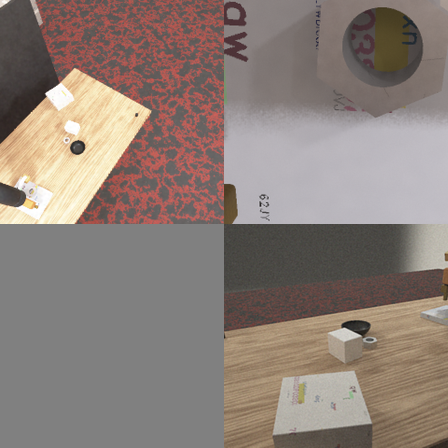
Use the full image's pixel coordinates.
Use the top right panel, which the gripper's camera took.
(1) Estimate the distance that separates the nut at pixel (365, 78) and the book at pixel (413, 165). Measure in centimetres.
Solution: I'd say 4.3 cm.
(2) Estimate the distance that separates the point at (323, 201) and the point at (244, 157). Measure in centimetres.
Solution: I'd say 3.4 cm.
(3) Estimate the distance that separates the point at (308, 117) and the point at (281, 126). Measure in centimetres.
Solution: I'd say 1.0 cm.
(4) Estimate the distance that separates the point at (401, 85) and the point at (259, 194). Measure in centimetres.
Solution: I'd say 7.6 cm.
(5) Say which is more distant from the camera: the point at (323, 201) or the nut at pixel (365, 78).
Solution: The point at (323, 201) is further.
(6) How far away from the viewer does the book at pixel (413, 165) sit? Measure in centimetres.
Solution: Approximately 17.2 cm.
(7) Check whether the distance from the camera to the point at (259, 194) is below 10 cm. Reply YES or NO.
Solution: NO
